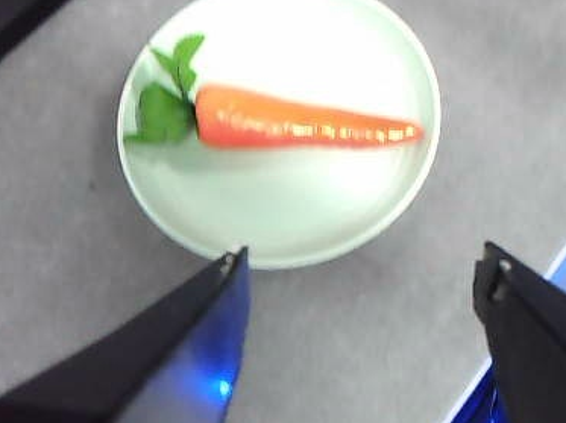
The fingertips would come level with the plate at <295, 37> after a forward move of 14.0 inches.
The along-axis distance from the fingertips to the carrot at <234, 119> works out to 11.2 inches.
Horizontally, the plate at <295, 37> is offset from the gripper to the left.
